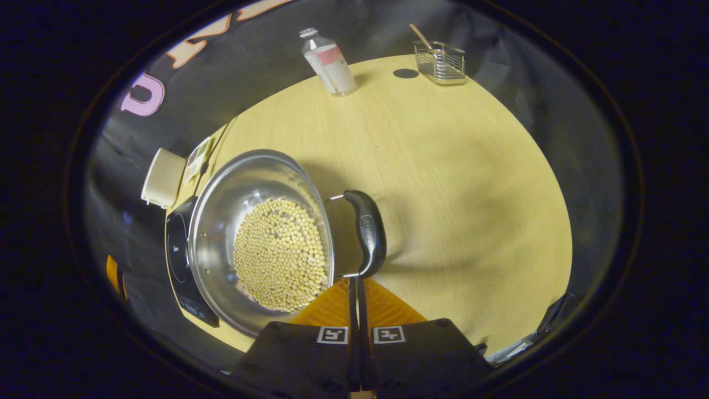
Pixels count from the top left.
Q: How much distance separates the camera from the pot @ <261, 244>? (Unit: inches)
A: 9.8 in
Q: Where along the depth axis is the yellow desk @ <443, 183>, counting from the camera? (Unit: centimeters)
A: 20.2 cm
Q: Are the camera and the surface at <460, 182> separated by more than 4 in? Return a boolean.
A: true
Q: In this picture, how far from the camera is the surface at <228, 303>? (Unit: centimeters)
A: 20.0 cm
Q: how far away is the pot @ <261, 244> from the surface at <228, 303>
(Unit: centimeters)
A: 14.8 cm
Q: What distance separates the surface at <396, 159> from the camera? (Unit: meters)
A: 0.230 m
